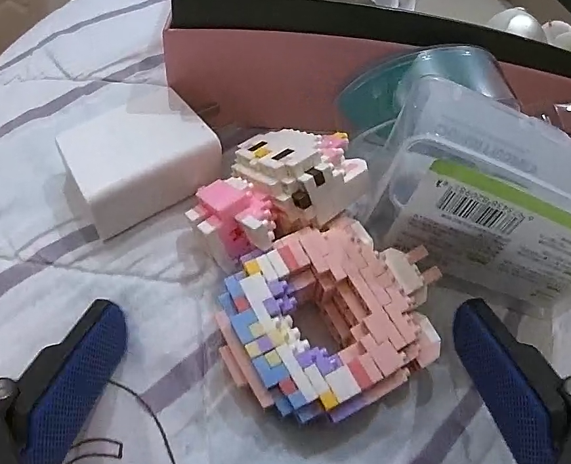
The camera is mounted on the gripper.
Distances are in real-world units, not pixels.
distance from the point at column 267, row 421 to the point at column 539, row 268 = 9 cm
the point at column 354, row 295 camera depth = 11 cm
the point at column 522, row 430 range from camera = 7 cm
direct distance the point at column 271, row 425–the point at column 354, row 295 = 4 cm
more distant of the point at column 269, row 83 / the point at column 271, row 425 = the point at column 269, row 83
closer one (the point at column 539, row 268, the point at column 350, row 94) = the point at column 539, row 268
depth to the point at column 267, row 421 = 10 cm
